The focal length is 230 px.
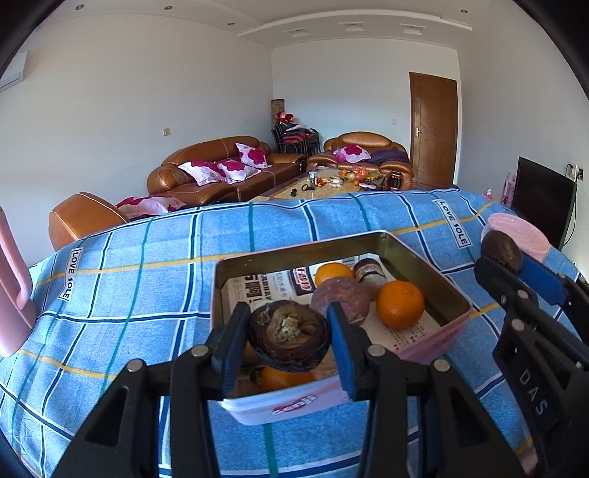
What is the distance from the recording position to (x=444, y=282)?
0.17m

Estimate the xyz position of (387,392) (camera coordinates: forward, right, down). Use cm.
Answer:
(5.4, 3.1, 4.3)

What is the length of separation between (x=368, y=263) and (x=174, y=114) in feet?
9.51

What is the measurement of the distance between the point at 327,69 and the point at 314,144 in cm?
156.9

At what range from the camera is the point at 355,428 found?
0.11 metres

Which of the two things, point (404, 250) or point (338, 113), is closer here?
point (404, 250)

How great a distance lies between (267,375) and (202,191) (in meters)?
1.93

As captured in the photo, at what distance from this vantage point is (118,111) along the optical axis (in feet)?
4.79

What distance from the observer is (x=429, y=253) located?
0.27 meters

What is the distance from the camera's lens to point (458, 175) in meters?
3.04

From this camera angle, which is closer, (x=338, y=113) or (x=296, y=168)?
(x=296, y=168)

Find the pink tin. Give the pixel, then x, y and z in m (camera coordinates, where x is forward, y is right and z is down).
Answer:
(434, 341), at (0.124, 0.103, 0.063)

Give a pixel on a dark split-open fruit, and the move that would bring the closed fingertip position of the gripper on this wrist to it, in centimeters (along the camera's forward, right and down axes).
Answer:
(288, 336), offset (-3.6, 0.0, 0.3)

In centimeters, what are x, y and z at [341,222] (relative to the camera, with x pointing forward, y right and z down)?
(29.7, 7.3, -3.9)

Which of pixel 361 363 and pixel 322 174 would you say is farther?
pixel 322 174

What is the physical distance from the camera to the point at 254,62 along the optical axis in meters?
2.98

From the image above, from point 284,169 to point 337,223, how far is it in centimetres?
270.1

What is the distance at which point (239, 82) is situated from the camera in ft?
9.39

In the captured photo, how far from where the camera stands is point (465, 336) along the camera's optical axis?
15.6 centimetres
